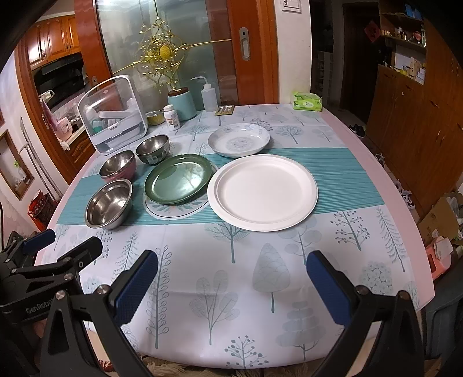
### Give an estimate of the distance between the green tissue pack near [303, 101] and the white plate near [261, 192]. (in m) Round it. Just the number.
0.55

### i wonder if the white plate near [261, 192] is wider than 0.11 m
yes

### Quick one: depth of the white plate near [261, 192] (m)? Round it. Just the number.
0.37

